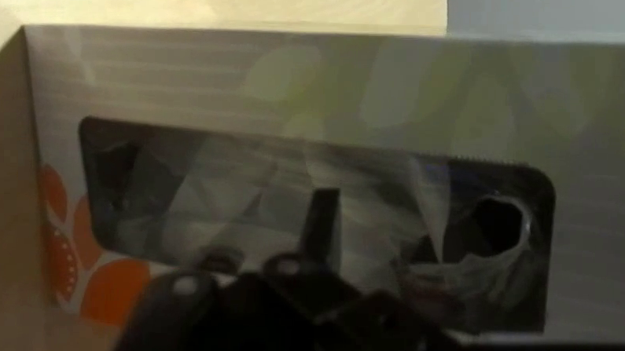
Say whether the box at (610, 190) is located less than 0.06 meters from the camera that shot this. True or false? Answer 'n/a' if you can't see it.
false

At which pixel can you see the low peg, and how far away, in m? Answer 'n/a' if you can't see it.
n/a

